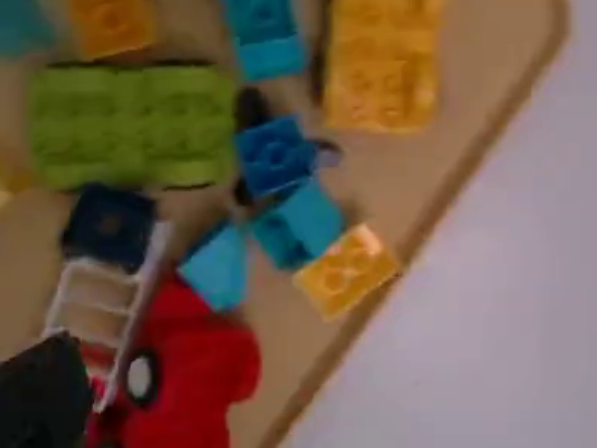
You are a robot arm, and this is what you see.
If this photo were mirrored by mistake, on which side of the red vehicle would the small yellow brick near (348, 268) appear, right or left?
Left.
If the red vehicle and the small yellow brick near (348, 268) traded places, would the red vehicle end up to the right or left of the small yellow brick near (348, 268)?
Right.
